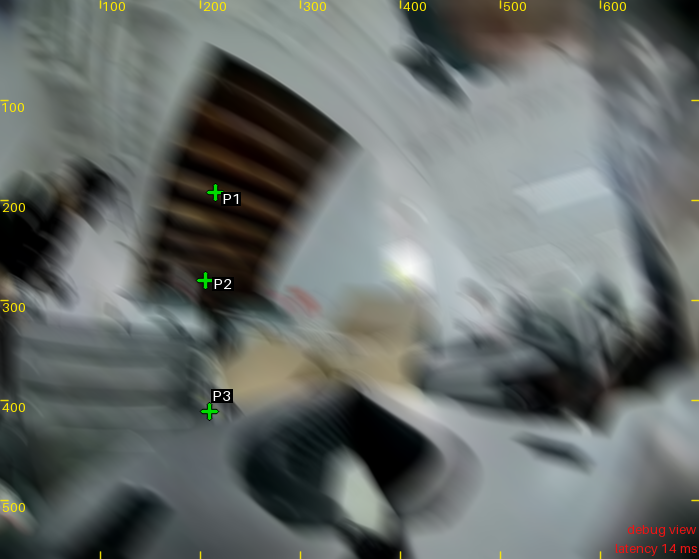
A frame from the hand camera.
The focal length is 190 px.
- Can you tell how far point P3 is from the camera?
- 0.37 meters.
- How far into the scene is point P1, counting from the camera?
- 1.36 meters.
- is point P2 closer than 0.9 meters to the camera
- No.
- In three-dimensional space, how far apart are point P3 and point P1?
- 1.63 meters.
